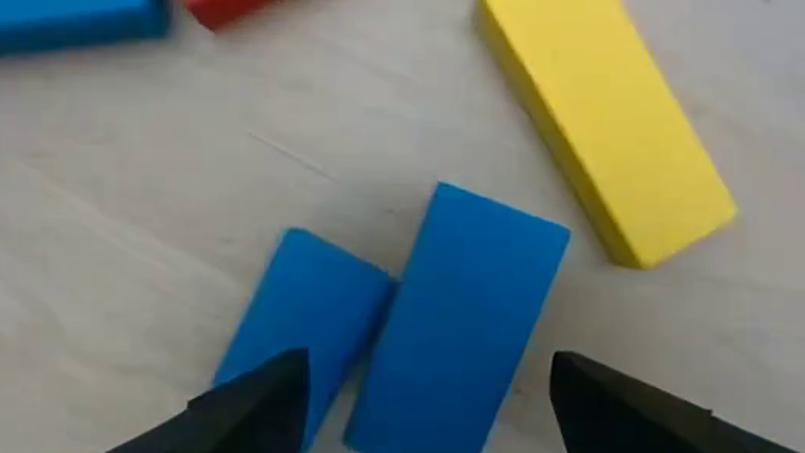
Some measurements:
1. What lateral offset separates the yellow block from the gripper's fingertips, in inches?
Right: 1.5 inches
2. In the picture from the camera on the wrist, what's the up/down difference between the yellow block and the gripper's direction line, in inches?
Up: 2.0 inches
3. What forward distance along the gripper's axis separates the fingertips from the yellow block, in inches?
About 0.9 inches
